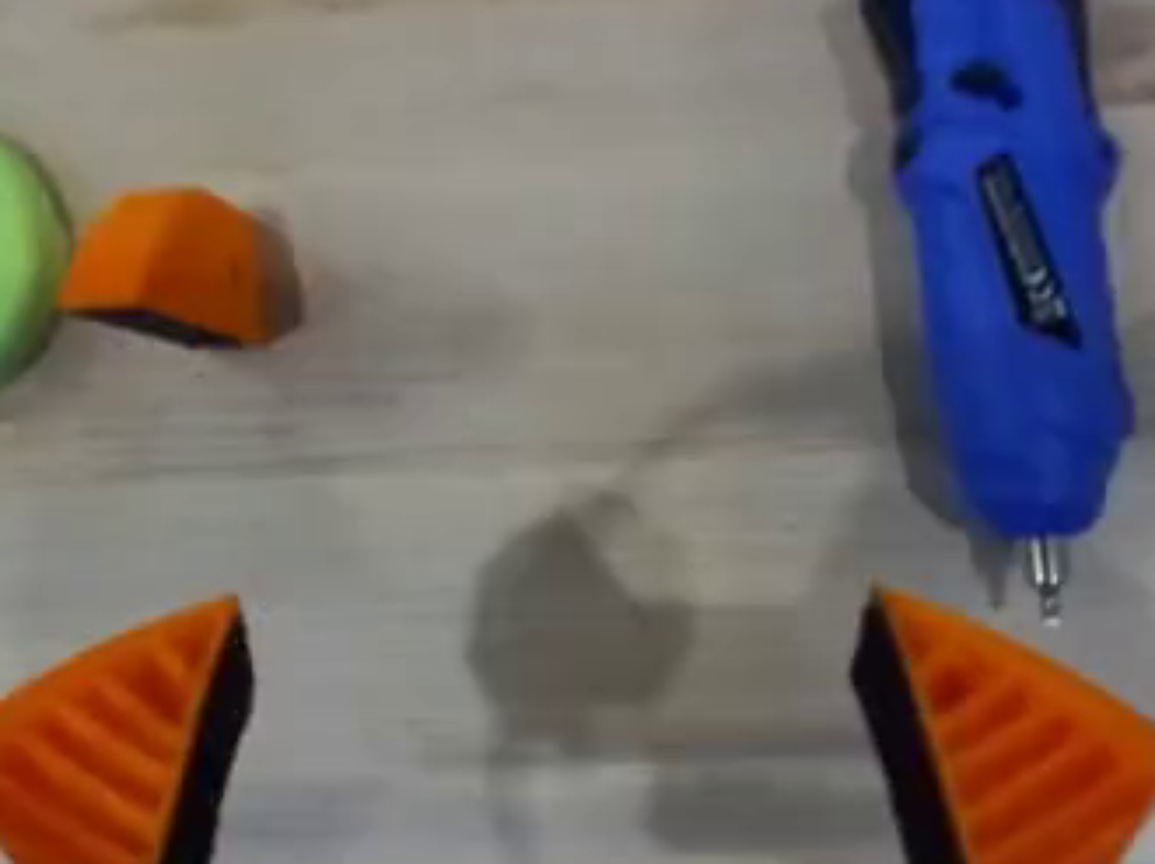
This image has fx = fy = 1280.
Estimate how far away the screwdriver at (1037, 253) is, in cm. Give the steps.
Physical span ≈ 4.5 cm
Edge pixels: (918, 275), (1104, 242)
Apparent span = √((1104 - 918)² + (275 - 242)²) = 189 px
Depth = focal length · physical span / apparent span = 1280 · 4.5 / 189 = 30.5 cm
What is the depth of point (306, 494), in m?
0.385
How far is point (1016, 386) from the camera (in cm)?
31.3
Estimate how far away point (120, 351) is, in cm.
39.1
